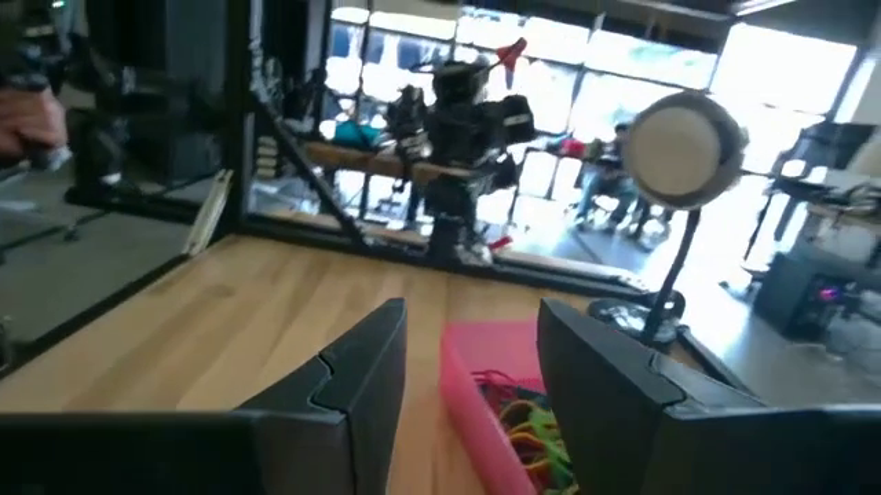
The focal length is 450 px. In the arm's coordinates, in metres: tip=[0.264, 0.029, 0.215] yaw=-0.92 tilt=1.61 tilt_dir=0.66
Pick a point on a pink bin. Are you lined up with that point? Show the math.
Pink bin: at (493, 344)
Where the gripper would land if lowered vertically: below the picture
Gap right in the picture ~ 0.075 m
Gap up in the picture ~ 0.328 m
Picture right, in the arm's axes = (cos(yaw), sin(yaw)) = (cos(-0.92), sin(-0.92)) = (0.606, -0.796)
Picture up, in the arm's axes = (-sin(yaw), cos(yaw)) = (0.796, 0.606)
Move = gap right * picture right + gap up * picture up = 0.075 * (0.606, -0.796) + 0.328 * (0.796, 0.606) = (0.307, 0.139) m
Goal = tip + move = (0.264, 0.029) + (0.307, 0.139) = (0.571, 0.168) m
Length of the move = sqrt(0.307**2 + 0.139**2) = 0.337 m
Lined up (within 0.02 m)? 0.337 >= 0.02, so no
